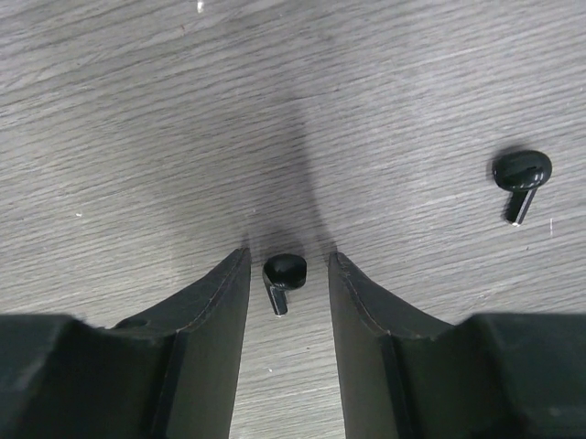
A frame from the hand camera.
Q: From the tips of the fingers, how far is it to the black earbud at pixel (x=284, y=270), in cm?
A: 0.4 cm
